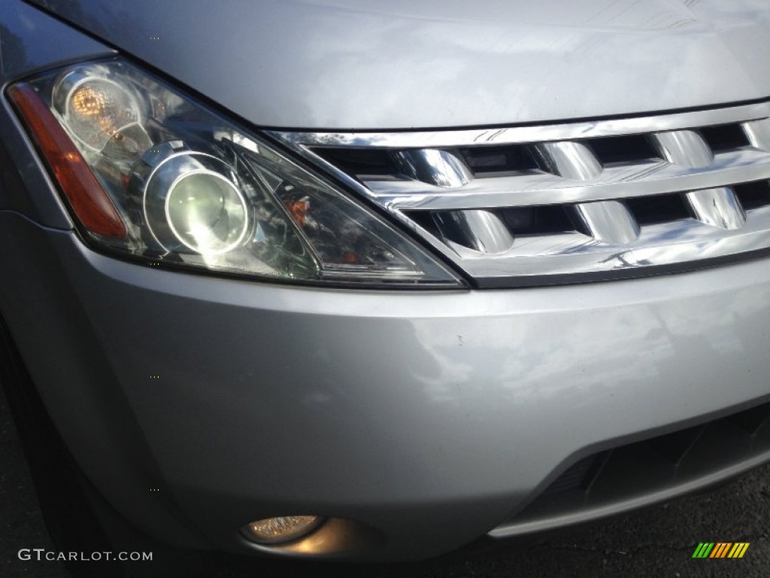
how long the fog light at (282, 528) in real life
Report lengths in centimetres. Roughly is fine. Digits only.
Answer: 9
